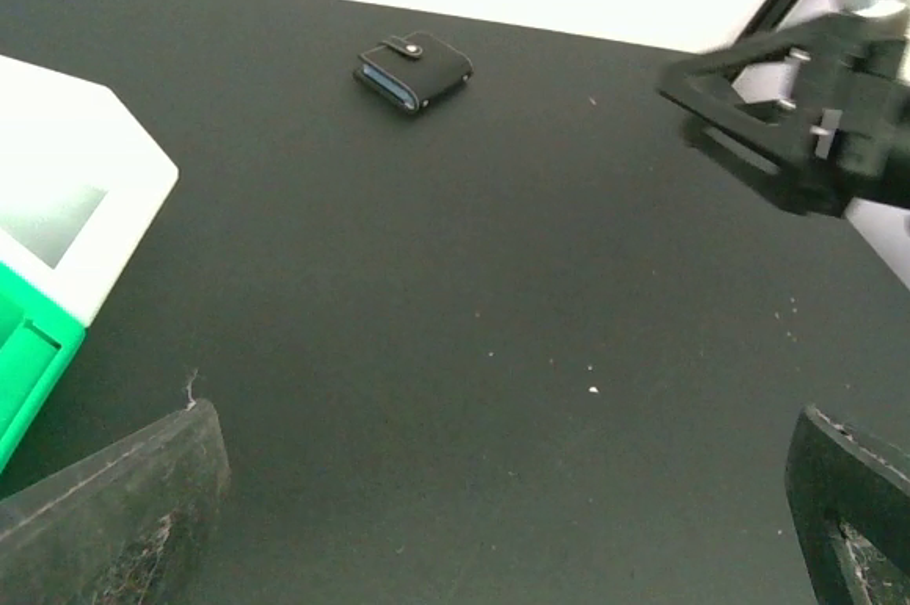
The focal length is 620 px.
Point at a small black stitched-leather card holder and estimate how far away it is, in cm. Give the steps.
Position in the image: (413, 71)
Edges: (378, 45), (448, 92)
Span in the image = √((448 − 378)² + (92 − 45)²) = 84 px
Real span ≈ 7.9 cm
Distance from the camera = focal length × real span ÷ span in the image = 620 × 7.9 ÷ 84 = 58.3 cm
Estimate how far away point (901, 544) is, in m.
0.069
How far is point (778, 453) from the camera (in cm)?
47.1
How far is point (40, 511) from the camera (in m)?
0.061
